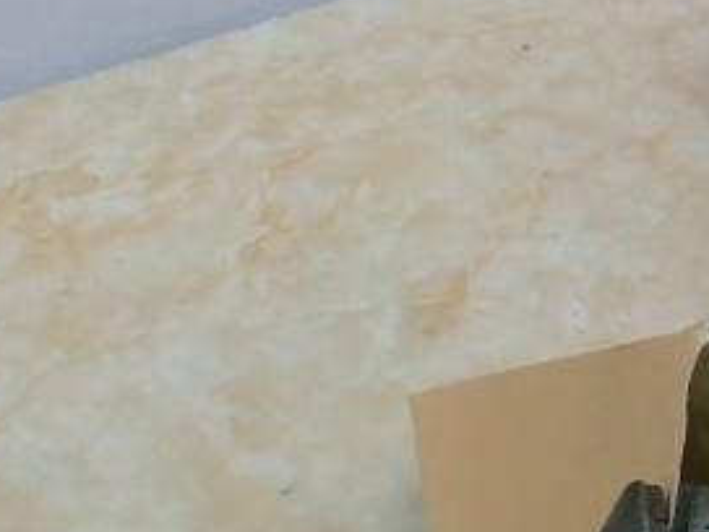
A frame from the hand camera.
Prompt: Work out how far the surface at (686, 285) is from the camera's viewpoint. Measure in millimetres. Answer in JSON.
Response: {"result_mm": 519}

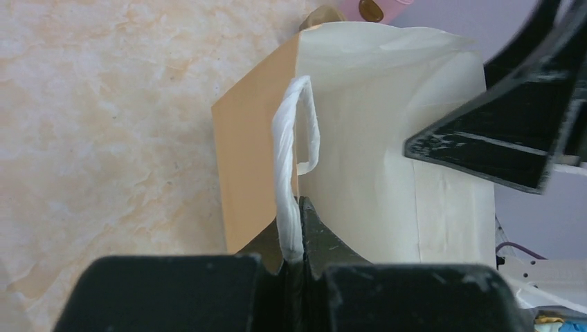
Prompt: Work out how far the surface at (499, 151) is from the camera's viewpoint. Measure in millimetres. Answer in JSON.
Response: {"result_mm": 173}

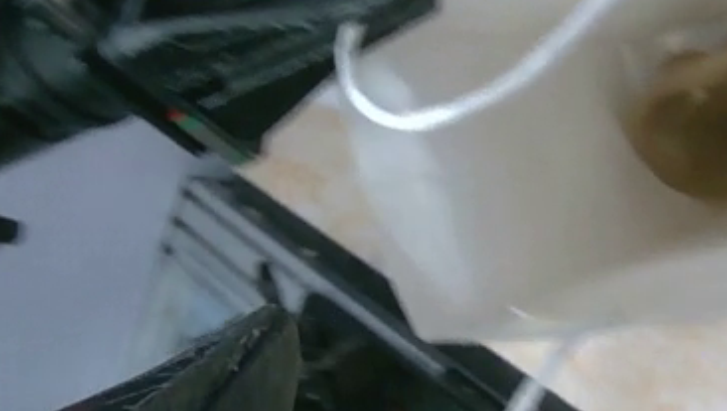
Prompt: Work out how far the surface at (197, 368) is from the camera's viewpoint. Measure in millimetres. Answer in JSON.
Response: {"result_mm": 113}

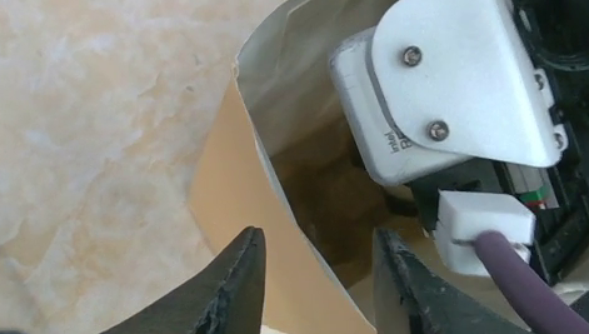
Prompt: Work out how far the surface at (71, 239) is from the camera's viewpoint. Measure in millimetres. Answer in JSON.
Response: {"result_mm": 399}

